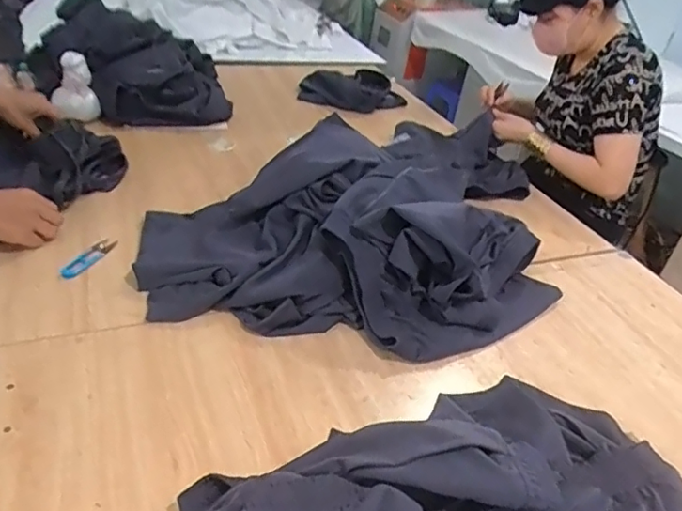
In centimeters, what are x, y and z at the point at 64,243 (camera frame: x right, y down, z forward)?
(-44.9, -1.9, 91.1)

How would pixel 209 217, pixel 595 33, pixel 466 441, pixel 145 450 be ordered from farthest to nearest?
pixel 595 33 → pixel 209 217 → pixel 145 450 → pixel 466 441

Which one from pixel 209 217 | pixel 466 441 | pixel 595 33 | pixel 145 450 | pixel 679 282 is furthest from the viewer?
pixel 679 282

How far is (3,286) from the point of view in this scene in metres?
0.81

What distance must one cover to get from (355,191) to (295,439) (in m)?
0.38

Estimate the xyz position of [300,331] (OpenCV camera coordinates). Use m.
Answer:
(-0.061, 0.113, 0.840)

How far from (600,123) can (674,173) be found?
1493 mm

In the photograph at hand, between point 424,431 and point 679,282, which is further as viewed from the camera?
point 679,282

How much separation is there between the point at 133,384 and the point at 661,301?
2.907 feet

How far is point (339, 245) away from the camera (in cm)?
83.7

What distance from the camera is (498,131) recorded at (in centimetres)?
134.1

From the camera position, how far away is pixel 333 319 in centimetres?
85.1

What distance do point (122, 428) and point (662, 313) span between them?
884mm

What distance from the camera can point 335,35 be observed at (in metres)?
2.08

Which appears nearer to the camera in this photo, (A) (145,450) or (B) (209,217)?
(A) (145,450)

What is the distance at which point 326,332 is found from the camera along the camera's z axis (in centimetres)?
84.2

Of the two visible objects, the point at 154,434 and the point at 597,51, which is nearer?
the point at 154,434

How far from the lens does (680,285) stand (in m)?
1.95

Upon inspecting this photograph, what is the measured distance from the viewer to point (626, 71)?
1.15 metres

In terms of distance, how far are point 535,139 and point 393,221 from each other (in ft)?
2.04

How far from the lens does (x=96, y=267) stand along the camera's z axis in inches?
35.12

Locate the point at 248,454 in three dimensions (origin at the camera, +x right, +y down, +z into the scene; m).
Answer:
(-0.105, 0.226, 0.638)

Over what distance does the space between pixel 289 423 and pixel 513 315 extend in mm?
424
